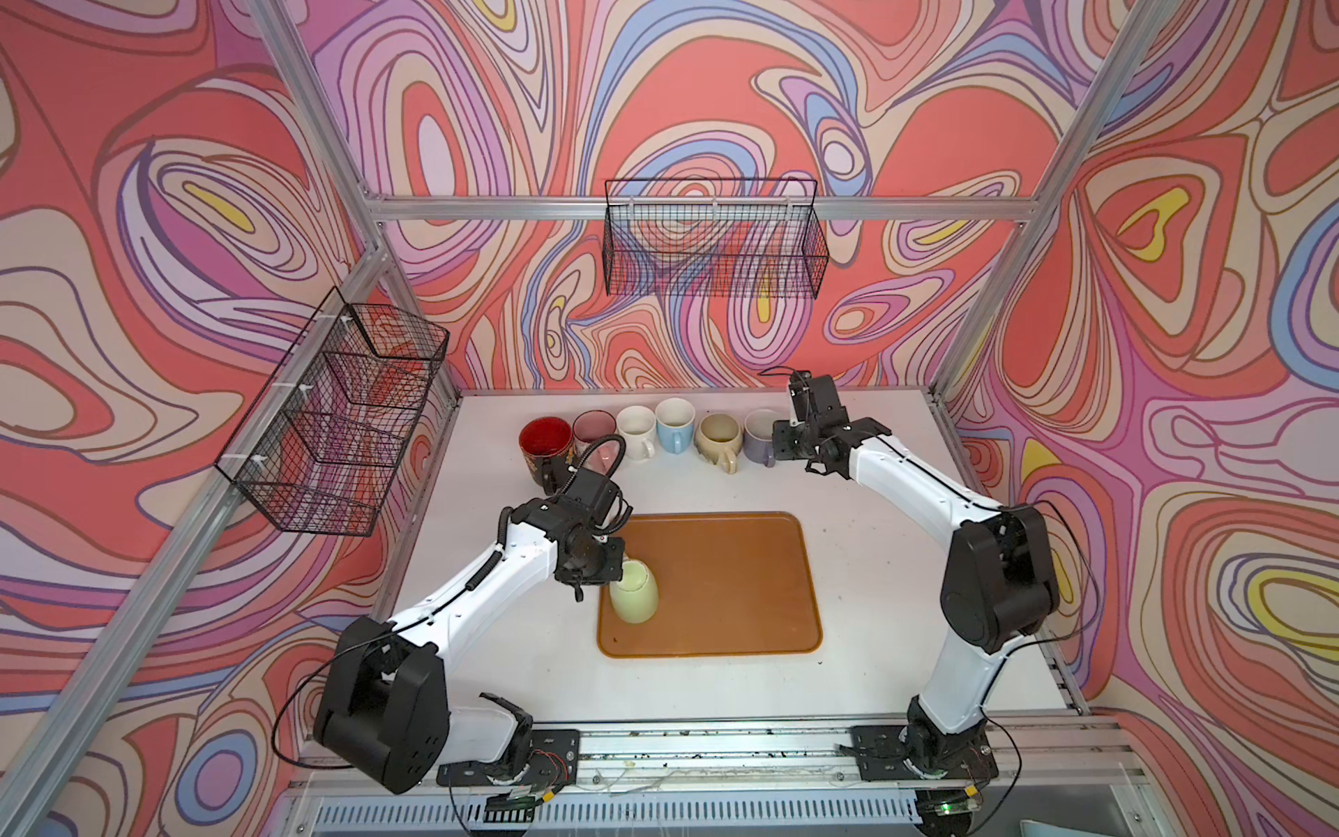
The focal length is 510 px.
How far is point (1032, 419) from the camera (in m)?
0.952
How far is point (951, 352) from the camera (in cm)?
119.5
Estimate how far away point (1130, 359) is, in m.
0.743
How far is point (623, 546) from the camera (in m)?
0.762
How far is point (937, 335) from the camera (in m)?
1.166
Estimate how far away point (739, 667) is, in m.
0.841
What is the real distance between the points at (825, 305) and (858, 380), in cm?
24.8
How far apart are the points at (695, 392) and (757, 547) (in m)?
0.451
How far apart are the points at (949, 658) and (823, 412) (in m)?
0.338
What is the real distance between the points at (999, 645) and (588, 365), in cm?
95.6
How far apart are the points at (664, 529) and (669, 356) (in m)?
0.431
